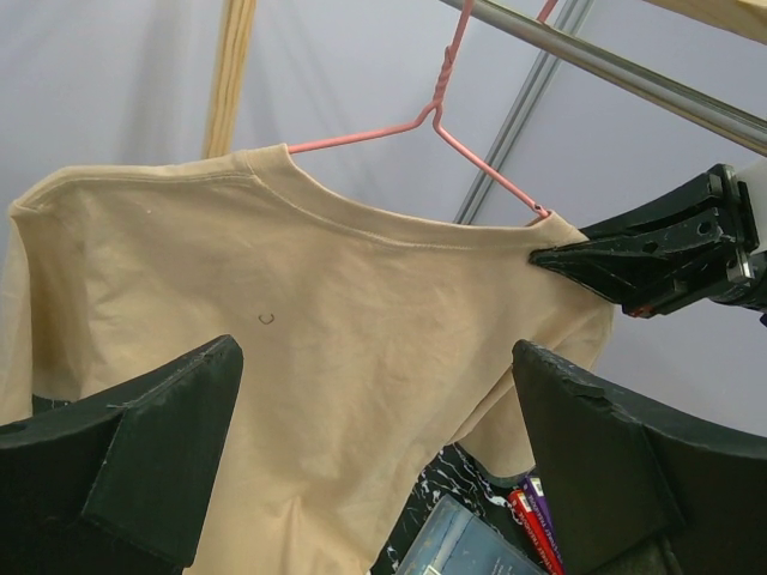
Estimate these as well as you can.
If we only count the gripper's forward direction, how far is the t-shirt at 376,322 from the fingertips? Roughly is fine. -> Roughly 14 cm.
